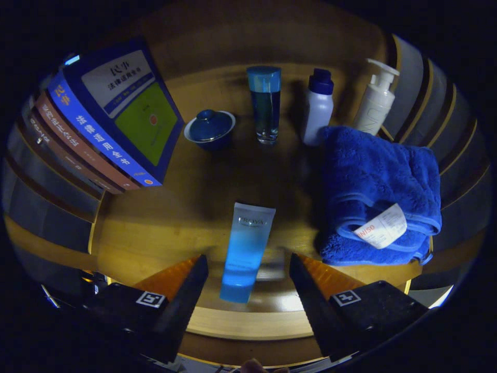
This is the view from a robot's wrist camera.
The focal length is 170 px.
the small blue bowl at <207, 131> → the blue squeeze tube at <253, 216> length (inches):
6
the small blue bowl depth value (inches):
9
